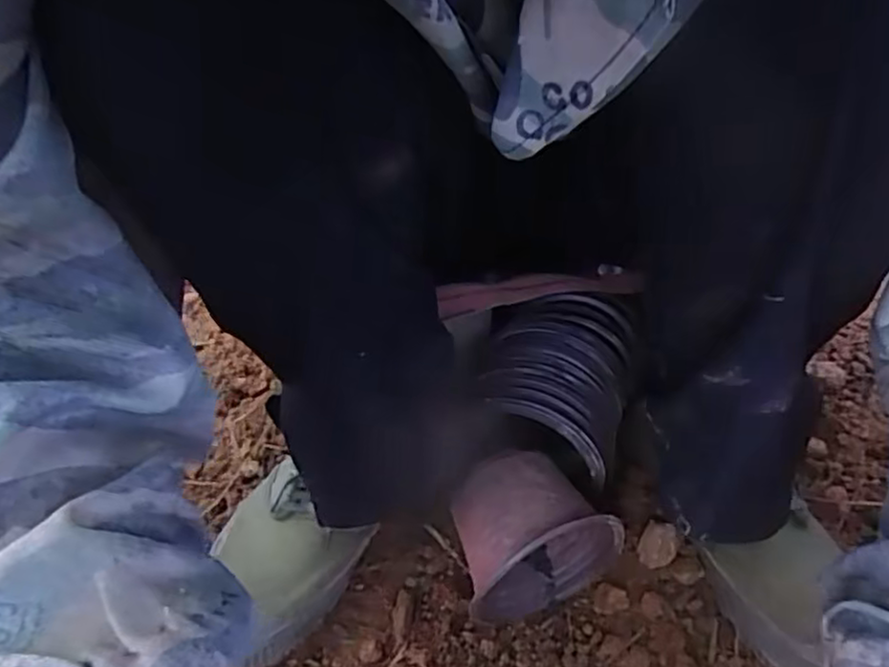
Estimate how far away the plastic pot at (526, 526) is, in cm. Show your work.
Edge pixels: (455, 529), (624, 529)
Real size ~ 10.9 cm
Apparent size = 624 - 455 = 169 px
Focal length ~ 680 px
Distance = focal length * real size / apparent size = 680 * 10.9 / 169 = 43.9 cm
